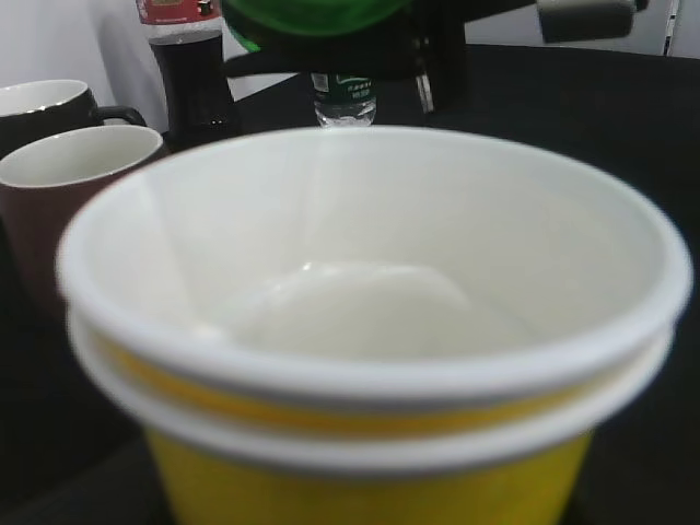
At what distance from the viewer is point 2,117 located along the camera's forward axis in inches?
12.42

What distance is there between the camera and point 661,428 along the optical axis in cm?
19.5

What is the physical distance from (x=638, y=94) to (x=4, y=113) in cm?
51.0

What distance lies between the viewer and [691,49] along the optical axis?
1.926 feet

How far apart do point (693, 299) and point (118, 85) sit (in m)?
0.453

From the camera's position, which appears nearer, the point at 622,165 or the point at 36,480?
the point at 36,480

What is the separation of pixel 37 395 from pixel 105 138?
13.2cm

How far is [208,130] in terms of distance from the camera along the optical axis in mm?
439

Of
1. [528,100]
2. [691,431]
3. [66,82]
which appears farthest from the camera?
[528,100]

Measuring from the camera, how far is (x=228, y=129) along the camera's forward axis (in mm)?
448

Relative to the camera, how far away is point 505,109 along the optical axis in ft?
1.576

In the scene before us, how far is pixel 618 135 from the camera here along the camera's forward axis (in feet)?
1.367

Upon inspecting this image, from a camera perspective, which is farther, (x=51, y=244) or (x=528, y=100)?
(x=528, y=100)

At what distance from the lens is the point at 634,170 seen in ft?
1.200

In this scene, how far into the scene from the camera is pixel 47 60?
1.363 ft

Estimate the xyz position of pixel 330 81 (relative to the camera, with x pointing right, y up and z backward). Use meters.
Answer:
(-0.015, 0.129, -0.425)

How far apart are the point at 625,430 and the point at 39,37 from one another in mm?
452

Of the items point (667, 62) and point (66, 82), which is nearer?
point (66, 82)

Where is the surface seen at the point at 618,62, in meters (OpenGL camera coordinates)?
(0.284, 0.192, -0.574)

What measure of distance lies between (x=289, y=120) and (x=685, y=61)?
1.366 ft

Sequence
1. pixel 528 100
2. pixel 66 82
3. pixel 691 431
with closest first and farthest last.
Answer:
pixel 691 431, pixel 66 82, pixel 528 100

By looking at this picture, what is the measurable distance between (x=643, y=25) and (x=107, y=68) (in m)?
0.570

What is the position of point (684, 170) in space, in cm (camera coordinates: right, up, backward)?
(22.2, 5.0, -36.2)
